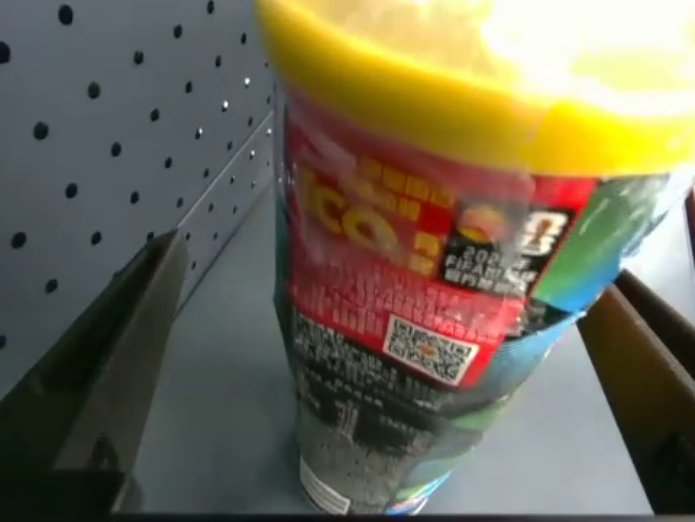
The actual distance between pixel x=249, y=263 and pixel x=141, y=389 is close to 19 centimeters.
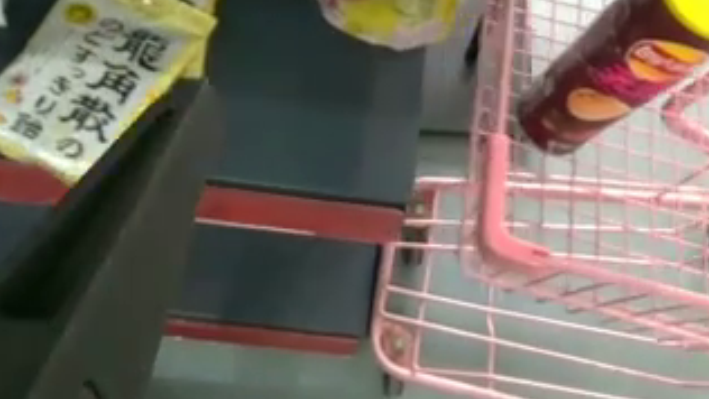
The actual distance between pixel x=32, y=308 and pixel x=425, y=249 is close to 103 centimeters.
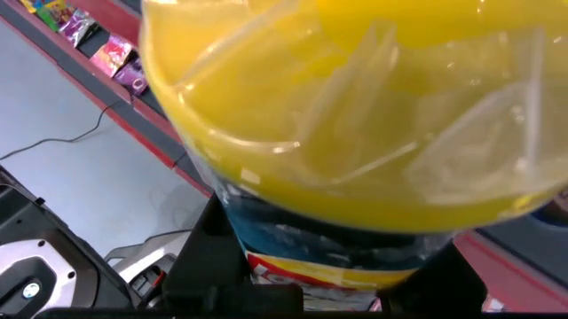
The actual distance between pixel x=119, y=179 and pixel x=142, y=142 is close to 19 centimeters.
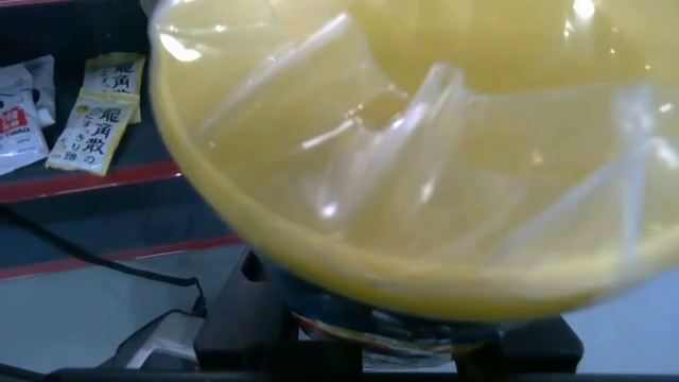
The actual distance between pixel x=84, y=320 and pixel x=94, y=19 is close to 89 centimeters.
